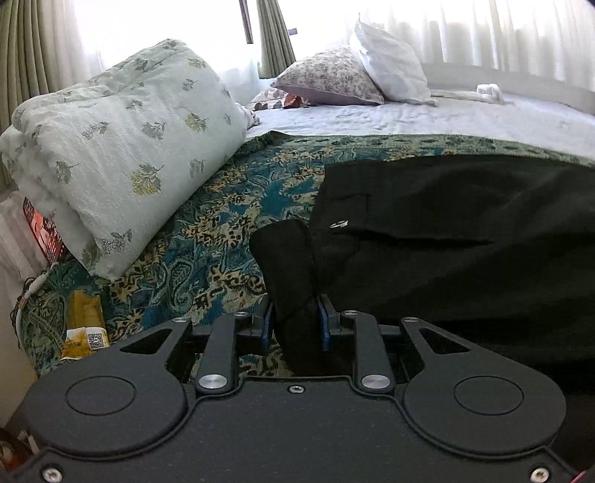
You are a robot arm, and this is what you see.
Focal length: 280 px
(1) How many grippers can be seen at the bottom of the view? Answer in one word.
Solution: One
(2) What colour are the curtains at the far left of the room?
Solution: The curtains at the far left are olive green.
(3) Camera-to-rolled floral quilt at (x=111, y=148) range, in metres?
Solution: 0.279 meters
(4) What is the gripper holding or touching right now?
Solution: A piece of black fabric
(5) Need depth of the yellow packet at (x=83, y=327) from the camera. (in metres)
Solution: 0.177 meters
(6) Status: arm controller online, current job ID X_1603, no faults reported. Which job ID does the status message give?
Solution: X_1603
